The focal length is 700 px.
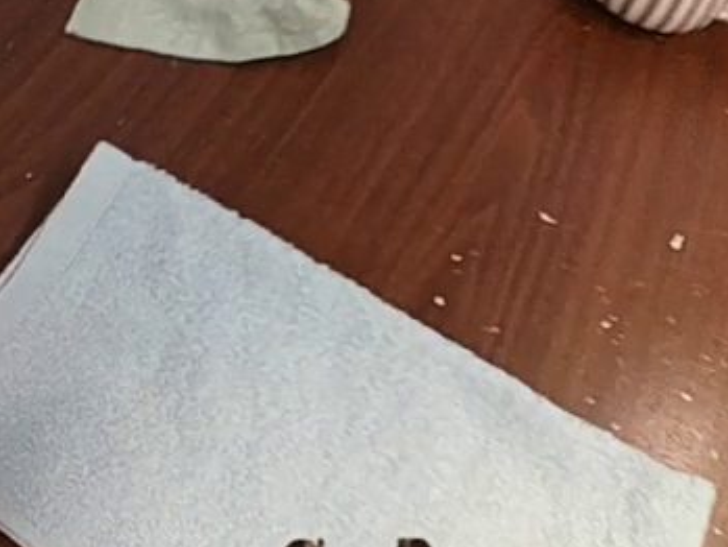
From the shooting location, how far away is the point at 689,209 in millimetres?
326

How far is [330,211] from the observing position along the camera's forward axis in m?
0.302

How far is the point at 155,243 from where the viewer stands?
0.272 m

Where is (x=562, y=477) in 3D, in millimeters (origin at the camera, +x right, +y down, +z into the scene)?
(76, 79, 258)

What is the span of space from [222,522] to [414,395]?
3.38 inches

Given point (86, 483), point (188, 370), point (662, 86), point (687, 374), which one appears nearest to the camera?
point (86, 483)

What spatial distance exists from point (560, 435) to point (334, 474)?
90 millimetres

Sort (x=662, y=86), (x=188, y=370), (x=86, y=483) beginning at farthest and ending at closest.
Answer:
(x=662, y=86) > (x=188, y=370) > (x=86, y=483)

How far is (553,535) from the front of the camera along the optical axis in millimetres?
249

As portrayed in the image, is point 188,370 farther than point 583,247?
No

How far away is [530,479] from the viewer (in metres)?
0.257

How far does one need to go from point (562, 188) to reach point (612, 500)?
0.144 metres

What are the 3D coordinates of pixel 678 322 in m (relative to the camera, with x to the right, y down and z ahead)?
(0.144, 0.024, 0.300)

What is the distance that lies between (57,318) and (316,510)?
125 millimetres

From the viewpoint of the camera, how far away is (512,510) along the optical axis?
251 millimetres

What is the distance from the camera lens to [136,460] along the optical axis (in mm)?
245

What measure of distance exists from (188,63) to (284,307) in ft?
0.452

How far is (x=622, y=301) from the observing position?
30.1 cm

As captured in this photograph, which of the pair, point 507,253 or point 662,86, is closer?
point 507,253

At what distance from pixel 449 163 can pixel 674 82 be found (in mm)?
152

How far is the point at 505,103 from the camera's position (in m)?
0.336

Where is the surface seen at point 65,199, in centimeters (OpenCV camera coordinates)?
(-12.2, -2.9, 26.8)

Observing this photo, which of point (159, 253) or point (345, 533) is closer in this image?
point (345, 533)
